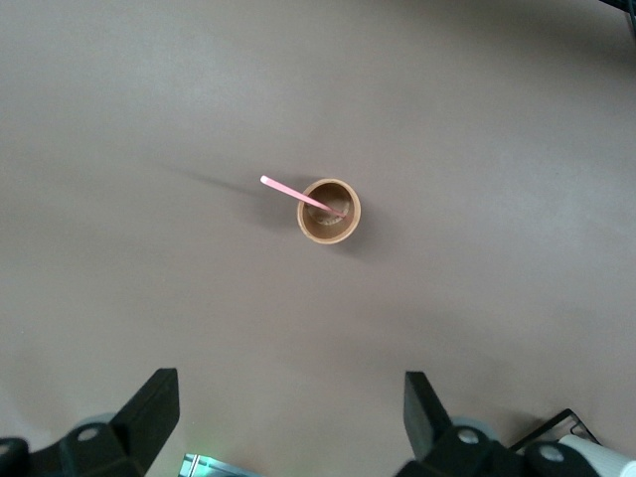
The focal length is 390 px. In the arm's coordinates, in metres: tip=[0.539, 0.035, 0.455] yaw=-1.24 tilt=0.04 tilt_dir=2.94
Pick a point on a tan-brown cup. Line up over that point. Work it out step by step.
Tan-brown cup: at (319, 221)
Going straight down, the gripper lands at: (316, 235)
Error right in the picture: about 0.006 m
Error up in the picture: about 0.024 m
Picture right, in the arm's axes = (cos(yaw), sin(yaw)) = (cos(-1.24), sin(-1.24)) = (0.325, -0.946)
Picture up, in the arm's axes = (-sin(yaw), cos(yaw)) = (0.946, 0.325)
Move = error right * picture right + error up * picture up = 0.006 * (0.325, -0.946) + 0.024 * (0.946, 0.325) = (0.025, 0.002) m
New position = tip + move = (0.539, 0.035) + (0.025, 0.002) = (0.564, 0.037) m
Distance to move = sqrt(0.025^2 + 0.002^2) = 0.025 m
Lined up before the move (within 0.02 m)? 0.025 >= 0.02, so no
